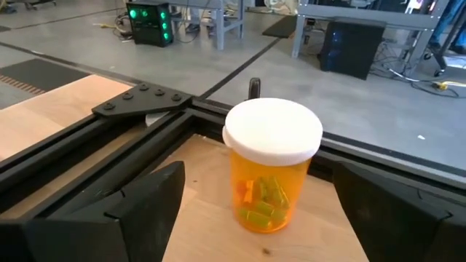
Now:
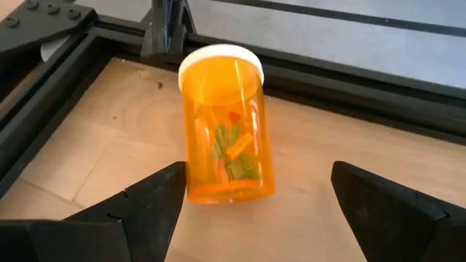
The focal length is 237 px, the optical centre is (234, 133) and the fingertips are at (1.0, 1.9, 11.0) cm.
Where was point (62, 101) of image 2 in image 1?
[153, 159]
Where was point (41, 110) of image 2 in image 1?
[140, 162]
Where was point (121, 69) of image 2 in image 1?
[202, 143]
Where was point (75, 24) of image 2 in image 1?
[177, 104]
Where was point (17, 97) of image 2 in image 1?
[123, 149]
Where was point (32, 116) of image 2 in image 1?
[133, 165]
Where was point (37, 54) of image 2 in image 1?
[141, 120]
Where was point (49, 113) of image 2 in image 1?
[144, 166]
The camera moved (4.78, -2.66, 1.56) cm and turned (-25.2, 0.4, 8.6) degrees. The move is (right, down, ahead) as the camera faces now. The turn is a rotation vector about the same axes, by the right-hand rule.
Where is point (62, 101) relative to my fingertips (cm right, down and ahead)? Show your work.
Same point in image 1: (153, 159)
Lens distortion: small
Corrected for the turn = (153, 159) rotated by (25.2, -0.4, -8.6) degrees = (145, 65)
Parallax in x = 145 - 62 = 83 px
Pixels from centre = 145 - 234 = -89 px
Depth = (focal length × move right - pixels from centre × move ahead) / parallax = (237 × 4.78 - (-89) × 1.56) / 83 = (1132.86 - (-138.84)) / 83 = 1271.7 / 83 = 15.3 cm
Right of the camera ≈ -11.3 cm
Down from the camera ≈ -2.1 cm
From the fingertips = (right, down, depth) - fingertips = (-11.3, -2.1, 15.3) - (1.0, 1.9, 11.0) = (-12.3, -4.0, 4.3) cm
If I closed now, would that point be between the fingertips? no
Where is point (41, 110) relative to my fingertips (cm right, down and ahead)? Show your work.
Same point in image 1: (140, 162)
Lens distortion: small
Corrected for the turn = (140, 162) rotated by (25.2, -0.4, -8.6) degrees = (133, 70)
Parallax in x = 133 - 41 = 92 px
Pixels from centre = 133 - 234 = -101 px
Depth = (focal length × move right - pixels from centre × move ahead) / parallax = (237 × 4.78 - (-101) × 1.56) / 92 = (1132.86 - (-157.56)) / 92 = 1290.42 / 92 = 14.0 cm
Right of the camera ≈ -11.6 cm
Down from the camera ≈ -1.4 cm
From the fingertips = (right, down, depth) - fingertips = (-11.6, -1.4, 14.0) - (1.0, 1.9, 11.0) = (-12.6, -3.3, 3.0) cm
If I closed now, would that point be between the fingertips? no
